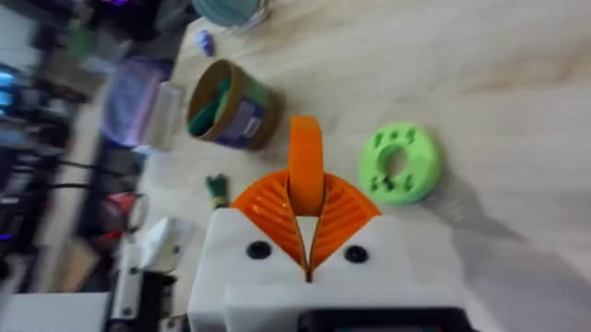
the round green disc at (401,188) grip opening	9 cm.
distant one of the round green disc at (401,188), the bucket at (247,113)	The bucket.
